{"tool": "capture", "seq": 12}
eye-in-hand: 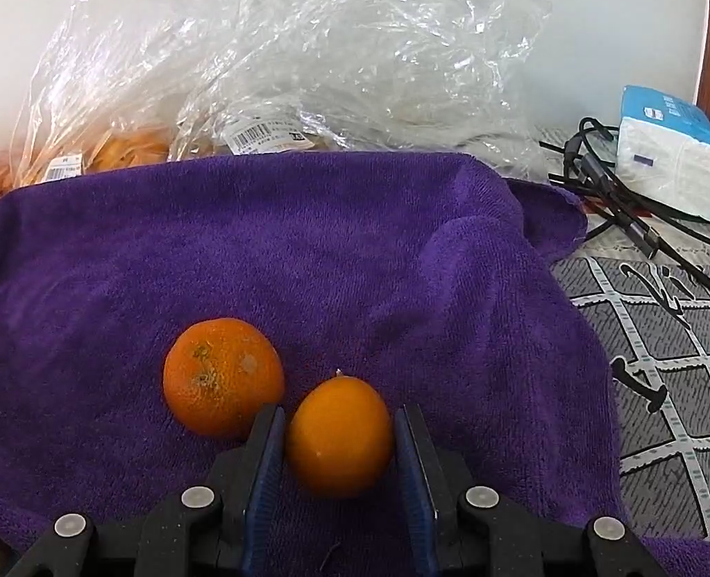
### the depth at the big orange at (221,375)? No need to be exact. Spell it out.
twelve centimetres

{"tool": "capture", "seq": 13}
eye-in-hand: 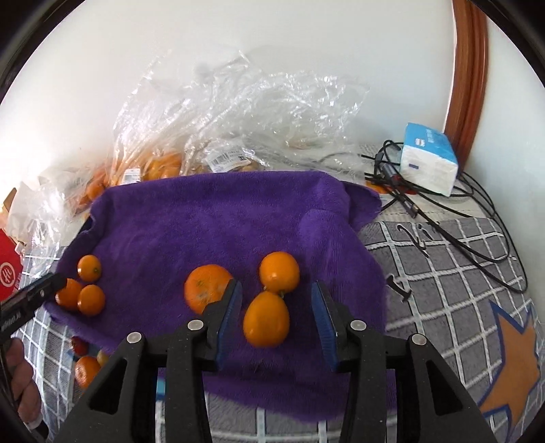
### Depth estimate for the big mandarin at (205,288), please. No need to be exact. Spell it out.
fourteen centimetres

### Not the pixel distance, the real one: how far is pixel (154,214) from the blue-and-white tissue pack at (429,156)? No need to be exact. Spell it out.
thirty-eight centimetres

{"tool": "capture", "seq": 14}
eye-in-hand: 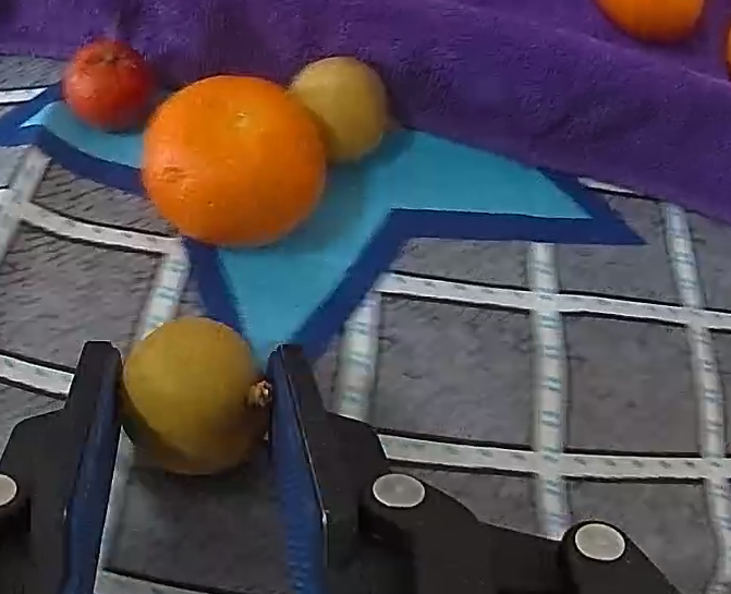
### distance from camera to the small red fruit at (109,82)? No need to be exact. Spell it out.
fifteen centimetres

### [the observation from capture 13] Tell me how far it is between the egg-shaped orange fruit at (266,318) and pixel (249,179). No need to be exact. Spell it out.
fifteen centimetres

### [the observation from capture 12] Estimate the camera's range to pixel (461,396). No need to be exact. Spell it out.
fourteen centimetres

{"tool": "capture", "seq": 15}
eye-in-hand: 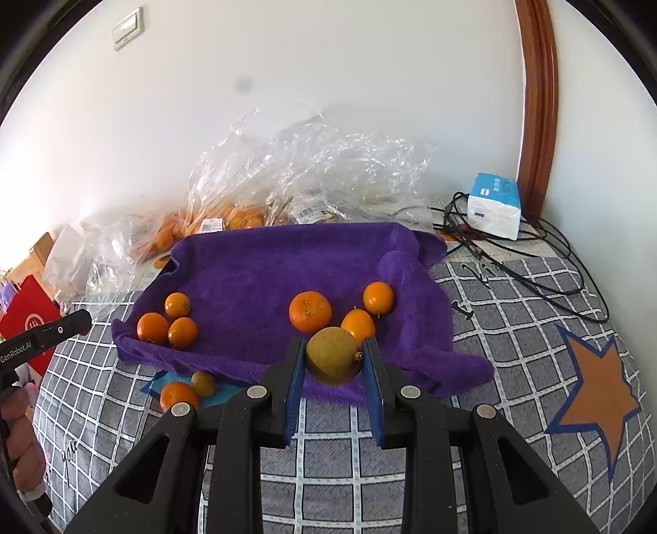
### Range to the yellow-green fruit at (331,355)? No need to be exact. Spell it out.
ten centimetres

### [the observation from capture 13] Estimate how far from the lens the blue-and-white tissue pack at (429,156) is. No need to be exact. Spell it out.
twenty-one centimetres

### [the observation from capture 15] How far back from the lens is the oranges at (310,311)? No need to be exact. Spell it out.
twenty-three centimetres

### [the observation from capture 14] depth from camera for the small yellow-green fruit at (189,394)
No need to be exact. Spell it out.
ten centimetres

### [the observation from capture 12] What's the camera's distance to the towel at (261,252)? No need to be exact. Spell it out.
twenty-one centimetres

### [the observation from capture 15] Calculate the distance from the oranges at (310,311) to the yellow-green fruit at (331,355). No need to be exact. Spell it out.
thirteen centimetres

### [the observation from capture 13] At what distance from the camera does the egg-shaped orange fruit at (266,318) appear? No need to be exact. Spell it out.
thirteen centimetres

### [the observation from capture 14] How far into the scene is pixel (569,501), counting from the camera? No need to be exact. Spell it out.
thirteen centimetres

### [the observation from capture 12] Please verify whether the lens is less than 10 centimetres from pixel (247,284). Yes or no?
no

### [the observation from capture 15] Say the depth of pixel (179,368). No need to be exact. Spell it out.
twenty-one centimetres

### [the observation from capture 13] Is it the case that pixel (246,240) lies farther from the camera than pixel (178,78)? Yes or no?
no

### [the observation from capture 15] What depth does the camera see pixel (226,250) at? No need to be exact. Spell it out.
thirty-five centimetres

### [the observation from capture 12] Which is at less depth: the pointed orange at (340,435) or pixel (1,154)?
the pointed orange at (340,435)

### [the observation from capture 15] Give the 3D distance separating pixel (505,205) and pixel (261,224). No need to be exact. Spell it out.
thirty-eight centimetres

